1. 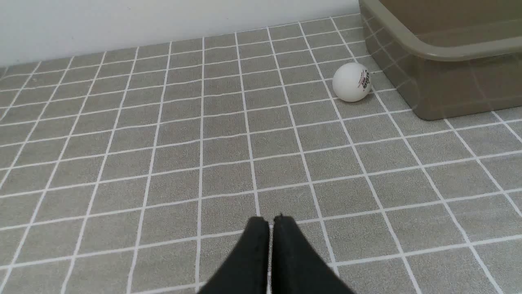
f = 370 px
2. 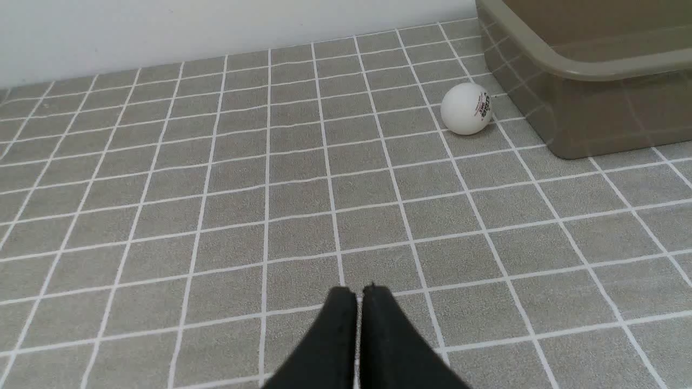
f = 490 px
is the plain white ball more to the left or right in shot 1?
Right.
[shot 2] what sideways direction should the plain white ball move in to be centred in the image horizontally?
Left.
